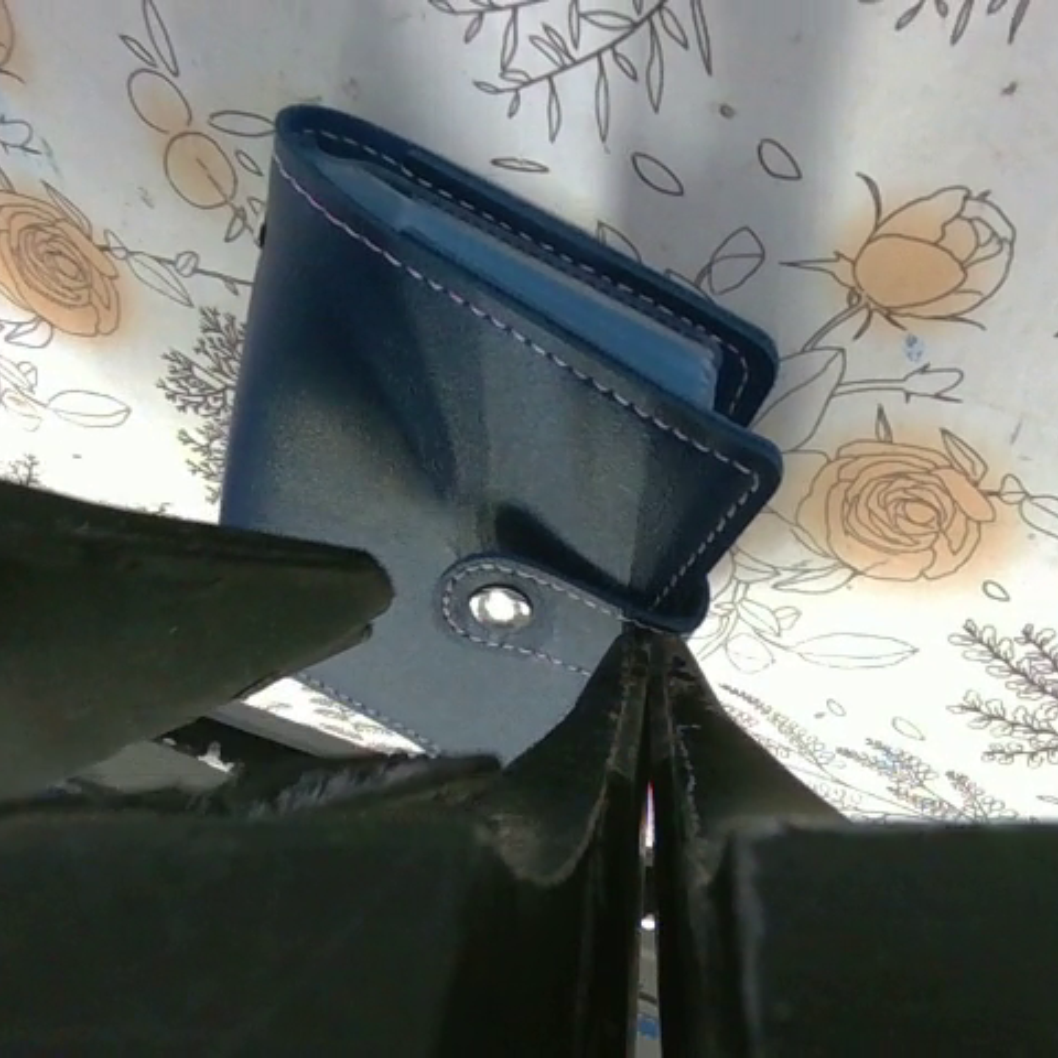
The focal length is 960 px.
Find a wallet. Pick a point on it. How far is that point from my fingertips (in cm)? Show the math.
Where the fingertips would meet: at (649, 657), depth ≈ 14.9 cm
Wallet: at (499, 391), depth ≈ 12.6 cm
Forward = object depth − fingertip depth = 12.6 − 14.9 = -2.3 cm
Right of the fingertips ≈ -2.0 cm
Down from the fingertips ≈ -3.8 cm
Distance = √(forward² + right² + down²) = √((-2.3)² + (-2.0)² + (-3.8)²) = 4.9 cm
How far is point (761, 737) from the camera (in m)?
0.184
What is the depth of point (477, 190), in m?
0.126
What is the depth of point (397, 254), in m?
0.117
